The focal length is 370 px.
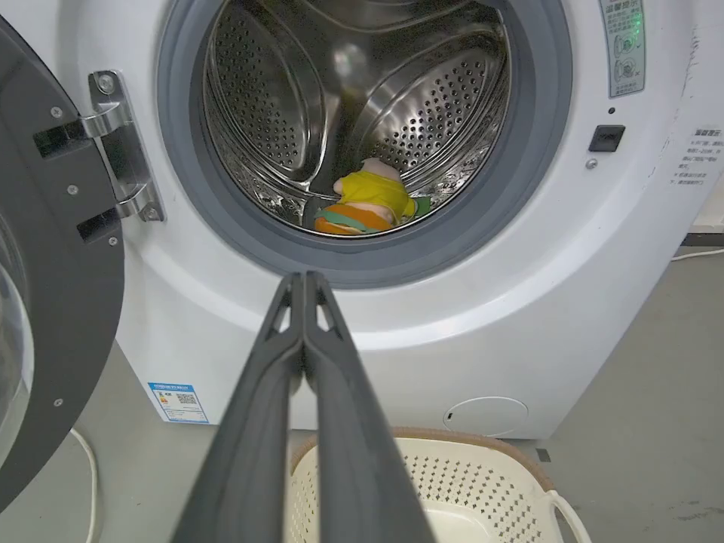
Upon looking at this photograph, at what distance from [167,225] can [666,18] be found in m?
0.446

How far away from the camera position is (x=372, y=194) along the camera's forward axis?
558 mm

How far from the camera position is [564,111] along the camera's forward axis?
305 millimetres

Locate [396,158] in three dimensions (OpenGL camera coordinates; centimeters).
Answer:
(5.8, 20.0, -66.0)

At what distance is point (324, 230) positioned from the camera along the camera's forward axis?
53.2cm

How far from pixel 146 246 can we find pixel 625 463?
74.8 centimetres

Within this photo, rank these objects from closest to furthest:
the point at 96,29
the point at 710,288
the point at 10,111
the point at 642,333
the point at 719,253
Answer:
the point at 10,111 → the point at 96,29 → the point at 642,333 → the point at 710,288 → the point at 719,253

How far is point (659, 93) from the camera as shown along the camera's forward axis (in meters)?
0.295

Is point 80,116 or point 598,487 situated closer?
point 80,116

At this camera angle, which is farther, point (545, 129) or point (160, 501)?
point (160, 501)

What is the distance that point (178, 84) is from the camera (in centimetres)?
27.8

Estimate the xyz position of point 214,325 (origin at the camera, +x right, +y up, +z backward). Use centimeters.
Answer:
(-18.1, -6.7, -42.8)

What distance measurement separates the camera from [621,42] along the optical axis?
0.276m

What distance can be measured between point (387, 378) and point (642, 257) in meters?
0.304

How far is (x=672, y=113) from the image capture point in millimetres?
295

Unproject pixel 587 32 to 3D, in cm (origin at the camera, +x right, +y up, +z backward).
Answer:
(16.1, 17.2, -27.2)

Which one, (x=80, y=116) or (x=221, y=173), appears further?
(x=221, y=173)

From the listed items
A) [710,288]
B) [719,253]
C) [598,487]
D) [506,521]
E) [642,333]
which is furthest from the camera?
[719,253]

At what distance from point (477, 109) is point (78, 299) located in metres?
0.638

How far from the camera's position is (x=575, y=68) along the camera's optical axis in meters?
0.289

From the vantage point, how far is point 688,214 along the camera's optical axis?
0.346 m

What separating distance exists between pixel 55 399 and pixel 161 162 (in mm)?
237

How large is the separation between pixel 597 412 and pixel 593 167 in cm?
51.1
